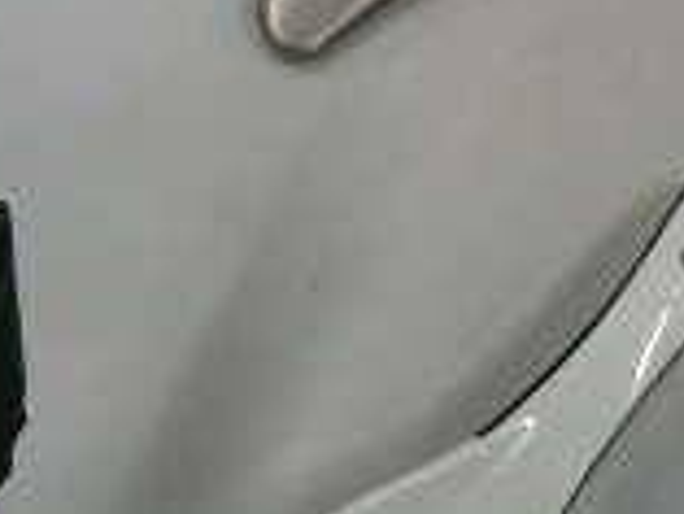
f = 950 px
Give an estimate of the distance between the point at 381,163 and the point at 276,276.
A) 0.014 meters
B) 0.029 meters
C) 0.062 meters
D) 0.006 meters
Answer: B
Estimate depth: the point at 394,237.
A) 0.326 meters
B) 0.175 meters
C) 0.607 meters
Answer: B
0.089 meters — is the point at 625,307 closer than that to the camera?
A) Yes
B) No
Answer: B
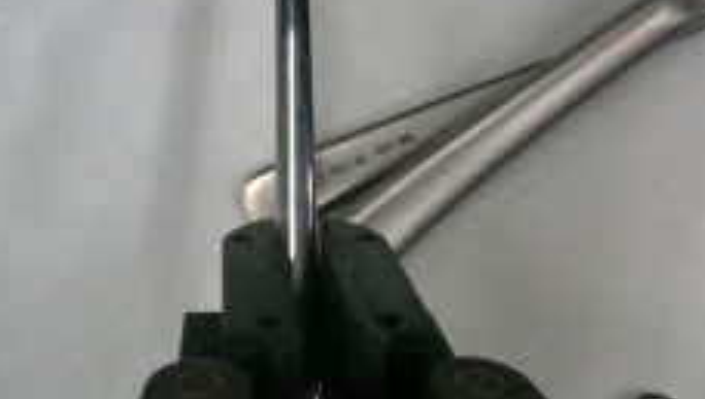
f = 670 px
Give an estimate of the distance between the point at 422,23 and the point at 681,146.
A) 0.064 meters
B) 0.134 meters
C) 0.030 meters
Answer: A
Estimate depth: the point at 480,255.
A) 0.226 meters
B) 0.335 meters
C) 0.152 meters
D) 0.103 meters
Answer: C
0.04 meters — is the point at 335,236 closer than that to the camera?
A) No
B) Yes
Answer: A
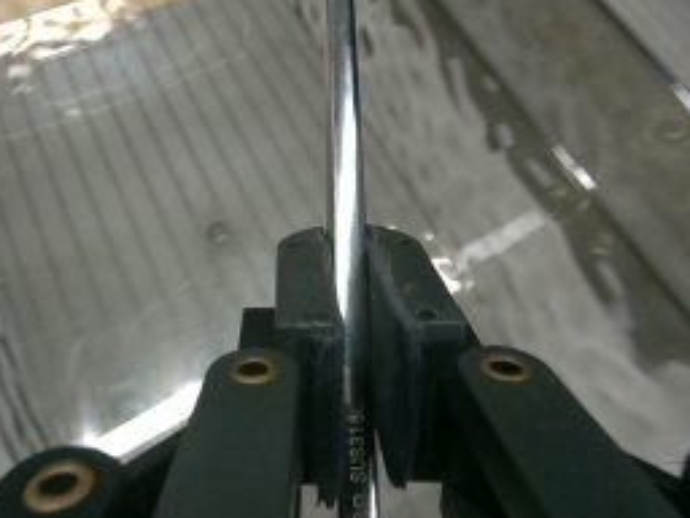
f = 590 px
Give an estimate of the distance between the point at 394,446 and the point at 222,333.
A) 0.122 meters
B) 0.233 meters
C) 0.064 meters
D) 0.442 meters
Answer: A
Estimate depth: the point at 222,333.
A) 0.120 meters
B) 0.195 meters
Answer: B
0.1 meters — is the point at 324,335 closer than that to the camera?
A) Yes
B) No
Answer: A
